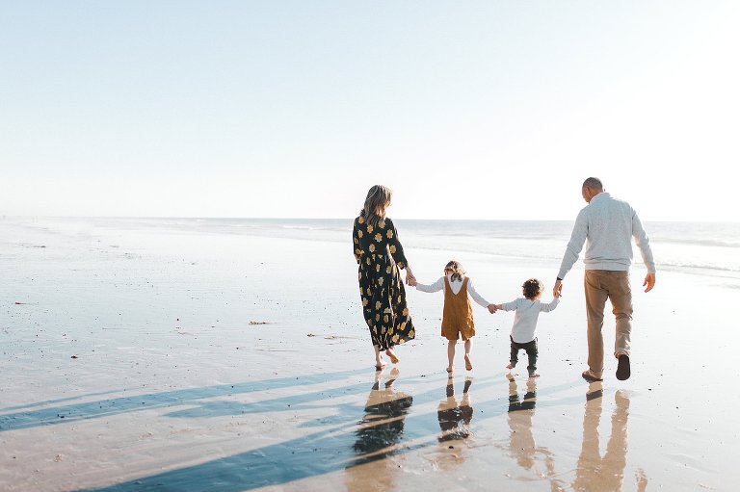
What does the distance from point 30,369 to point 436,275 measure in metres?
11.6

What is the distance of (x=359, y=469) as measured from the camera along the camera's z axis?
12.1ft

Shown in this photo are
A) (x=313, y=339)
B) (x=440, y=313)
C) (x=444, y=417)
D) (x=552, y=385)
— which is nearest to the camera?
(x=444, y=417)

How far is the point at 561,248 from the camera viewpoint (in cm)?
3503

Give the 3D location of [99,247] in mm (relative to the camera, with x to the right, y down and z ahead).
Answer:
(-11941, 85, 25078)

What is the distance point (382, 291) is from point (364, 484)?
328 cm

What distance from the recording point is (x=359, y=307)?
1026cm

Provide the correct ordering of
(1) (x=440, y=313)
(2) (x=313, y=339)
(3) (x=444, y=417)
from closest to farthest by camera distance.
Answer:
(3) (x=444, y=417) → (2) (x=313, y=339) → (1) (x=440, y=313)

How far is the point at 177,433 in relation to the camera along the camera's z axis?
425 cm

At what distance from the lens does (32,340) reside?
708 centimetres

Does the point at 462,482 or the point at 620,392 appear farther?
the point at 620,392

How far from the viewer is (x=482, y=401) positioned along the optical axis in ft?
17.0

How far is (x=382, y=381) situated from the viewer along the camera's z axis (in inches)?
227

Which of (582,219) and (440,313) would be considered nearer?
(582,219)

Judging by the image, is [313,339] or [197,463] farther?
[313,339]

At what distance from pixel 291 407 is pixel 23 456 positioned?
6.51ft

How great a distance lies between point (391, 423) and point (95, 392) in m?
2.75

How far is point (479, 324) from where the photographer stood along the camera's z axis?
29.1 ft

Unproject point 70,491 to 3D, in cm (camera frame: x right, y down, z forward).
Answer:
(-174, 143, 330)

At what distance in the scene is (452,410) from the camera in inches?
193

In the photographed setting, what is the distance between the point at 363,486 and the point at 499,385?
266cm

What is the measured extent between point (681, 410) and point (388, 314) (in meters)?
3.05

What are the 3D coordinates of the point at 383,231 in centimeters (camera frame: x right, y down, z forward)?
(15, -17, 653)
